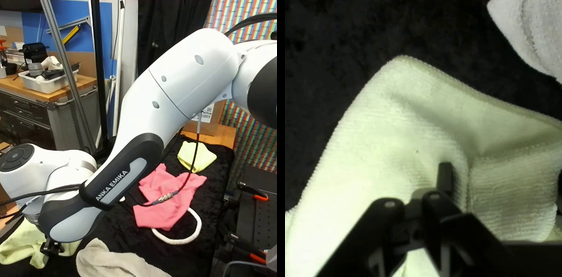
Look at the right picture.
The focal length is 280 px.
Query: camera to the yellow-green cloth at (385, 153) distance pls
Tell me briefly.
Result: The estimated depth of the yellow-green cloth at (385, 153) from the camera is 172 millimeters.
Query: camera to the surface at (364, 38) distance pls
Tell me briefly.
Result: The estimated depth of the surface at (364, 38) from the camera is 186 millimeters.
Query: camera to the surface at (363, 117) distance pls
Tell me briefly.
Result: The estimated depth of the surface at (363, 117) from the camera is 171 millimeters.
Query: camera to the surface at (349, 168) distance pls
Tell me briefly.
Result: The estimated depth of the surface at (349, 168) from the camera is 179 millimeters.
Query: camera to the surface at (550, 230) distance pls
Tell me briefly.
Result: The estimated depth of the surface at (550, 230) from the camera is 155 millimeters.
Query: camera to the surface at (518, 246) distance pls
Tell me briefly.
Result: The estimated depth of the surface at (518, 246) from the camera is 92 millimeters.
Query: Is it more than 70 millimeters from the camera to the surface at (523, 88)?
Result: yep
